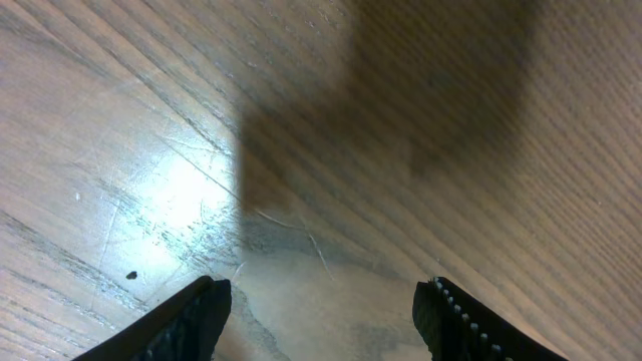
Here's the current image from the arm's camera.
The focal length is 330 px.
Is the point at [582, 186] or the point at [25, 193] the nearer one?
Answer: That would be the point at [25, 193].
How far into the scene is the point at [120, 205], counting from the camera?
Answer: It's 12.5 cm away.
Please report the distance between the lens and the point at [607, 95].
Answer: About 13.4 cm.
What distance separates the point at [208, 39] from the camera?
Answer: It's about 11.3 cm away.
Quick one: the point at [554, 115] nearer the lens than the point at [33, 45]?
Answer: No
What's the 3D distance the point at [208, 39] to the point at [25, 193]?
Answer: I'd say 8.9 cm.
